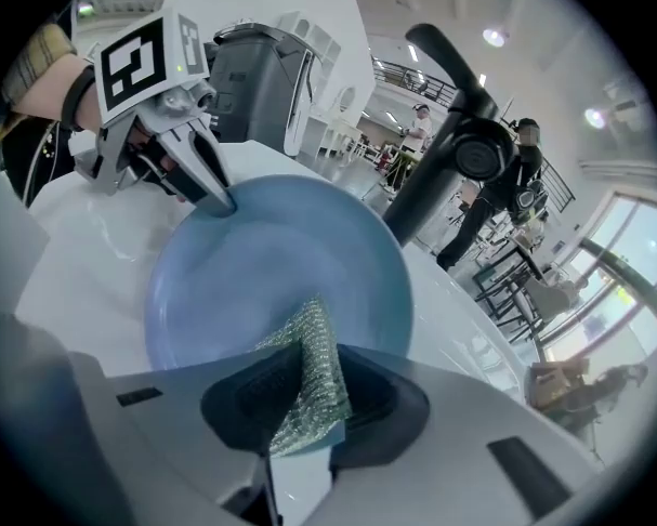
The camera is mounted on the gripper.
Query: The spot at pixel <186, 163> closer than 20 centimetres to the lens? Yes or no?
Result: yes
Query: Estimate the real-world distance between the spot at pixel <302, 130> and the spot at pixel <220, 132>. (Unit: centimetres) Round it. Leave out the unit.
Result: 62
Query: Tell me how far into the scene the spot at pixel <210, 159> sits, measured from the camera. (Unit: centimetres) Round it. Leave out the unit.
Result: 13
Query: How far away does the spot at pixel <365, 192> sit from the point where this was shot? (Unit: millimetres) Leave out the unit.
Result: 2148
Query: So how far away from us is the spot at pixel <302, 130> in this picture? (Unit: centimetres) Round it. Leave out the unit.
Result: 107
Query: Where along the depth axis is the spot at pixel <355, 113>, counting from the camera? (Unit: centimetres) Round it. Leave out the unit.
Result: 292
